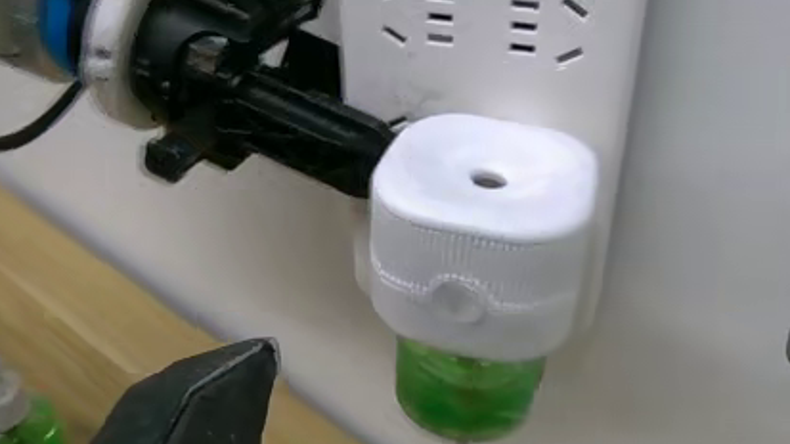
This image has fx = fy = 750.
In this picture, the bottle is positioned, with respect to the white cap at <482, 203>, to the left.
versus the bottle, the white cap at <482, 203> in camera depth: closer
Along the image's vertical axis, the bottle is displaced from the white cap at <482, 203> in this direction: down.
